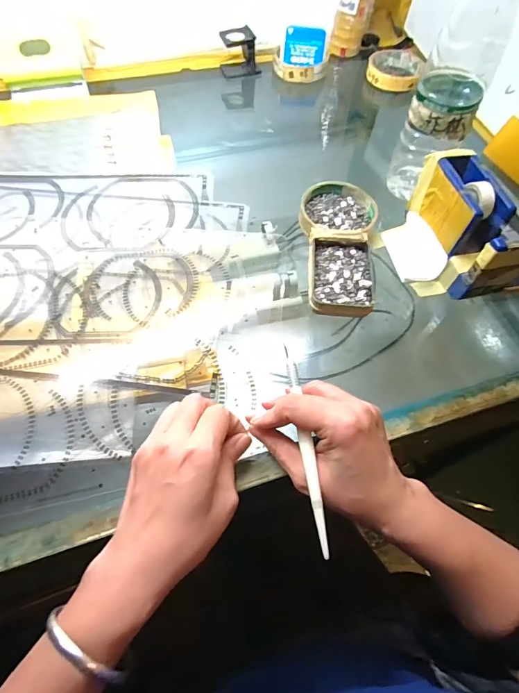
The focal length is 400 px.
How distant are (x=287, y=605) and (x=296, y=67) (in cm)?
71.1

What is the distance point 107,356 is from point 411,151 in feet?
1.276

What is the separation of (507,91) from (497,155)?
0.090 m

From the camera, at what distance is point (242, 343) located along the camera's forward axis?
0.351 m

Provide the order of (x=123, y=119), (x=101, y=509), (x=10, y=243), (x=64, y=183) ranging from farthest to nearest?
(x=123, y=119)
(x=64, y=183)
(x=10, y=243)
(x=101, y=509)

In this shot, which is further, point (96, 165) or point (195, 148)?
point (195, 148)

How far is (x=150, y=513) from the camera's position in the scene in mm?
241

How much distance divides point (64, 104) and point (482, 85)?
50.4cm

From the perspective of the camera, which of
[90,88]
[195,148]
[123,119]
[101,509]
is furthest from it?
[195,148]

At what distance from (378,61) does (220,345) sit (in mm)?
593

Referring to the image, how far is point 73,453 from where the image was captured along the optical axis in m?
0.303

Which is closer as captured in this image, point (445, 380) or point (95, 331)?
point (95, 331)

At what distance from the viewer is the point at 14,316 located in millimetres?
355

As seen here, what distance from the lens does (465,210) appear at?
1.187ft

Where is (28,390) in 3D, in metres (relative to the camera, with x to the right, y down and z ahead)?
(-0.186, 0.035, 0.319)

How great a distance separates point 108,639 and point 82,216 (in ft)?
1.246

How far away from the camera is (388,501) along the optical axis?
0.268m

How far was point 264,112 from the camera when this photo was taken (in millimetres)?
689

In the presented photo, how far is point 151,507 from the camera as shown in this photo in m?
0.243

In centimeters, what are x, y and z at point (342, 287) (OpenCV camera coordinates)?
(8.1, -5.8, 38.8)

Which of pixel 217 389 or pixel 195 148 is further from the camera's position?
pixel 195 148

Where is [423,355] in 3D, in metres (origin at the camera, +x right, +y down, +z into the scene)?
(0.278, 0.016, 0.673)

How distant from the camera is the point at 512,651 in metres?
0.286
